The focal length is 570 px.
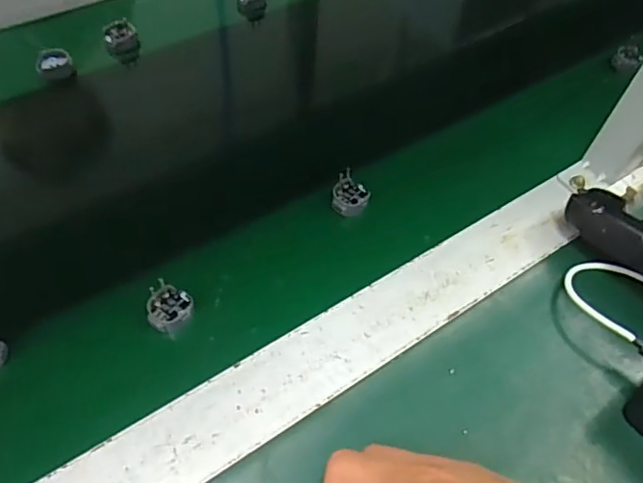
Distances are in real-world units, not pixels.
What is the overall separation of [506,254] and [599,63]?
24.9 centimetres

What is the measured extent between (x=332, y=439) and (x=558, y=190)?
258 millimetres

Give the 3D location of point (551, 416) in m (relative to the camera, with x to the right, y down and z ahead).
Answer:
(0.136, 0.103, 0.335)

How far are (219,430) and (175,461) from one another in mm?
28

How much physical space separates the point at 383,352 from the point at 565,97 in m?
0.315

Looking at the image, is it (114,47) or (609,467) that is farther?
(114,47)

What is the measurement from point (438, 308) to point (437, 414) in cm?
7.0

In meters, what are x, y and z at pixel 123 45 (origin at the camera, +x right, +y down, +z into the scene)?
(-0.177, -0.175, 0.509)

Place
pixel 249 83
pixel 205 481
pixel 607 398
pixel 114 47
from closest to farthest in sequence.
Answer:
pixel 205 481
pixel 607 398
pixel 114 47
pixel 249 83

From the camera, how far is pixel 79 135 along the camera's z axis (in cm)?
95.1

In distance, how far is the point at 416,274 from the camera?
0.386 metres

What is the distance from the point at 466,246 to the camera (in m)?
0.401

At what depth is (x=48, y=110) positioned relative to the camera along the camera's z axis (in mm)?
922

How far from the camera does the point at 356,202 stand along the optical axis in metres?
0.423

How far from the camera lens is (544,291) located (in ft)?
1.254

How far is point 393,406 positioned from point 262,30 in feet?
2.355

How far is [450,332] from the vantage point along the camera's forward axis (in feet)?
1.199

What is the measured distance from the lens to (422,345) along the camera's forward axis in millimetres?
359

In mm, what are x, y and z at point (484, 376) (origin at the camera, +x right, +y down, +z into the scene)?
(101, 83, 349)

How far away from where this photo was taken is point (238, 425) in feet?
1.060

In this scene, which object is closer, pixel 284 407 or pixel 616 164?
pixel 284 407

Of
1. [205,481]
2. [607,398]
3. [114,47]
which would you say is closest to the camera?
[205,481]

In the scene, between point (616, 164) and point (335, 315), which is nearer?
point (335, 315)
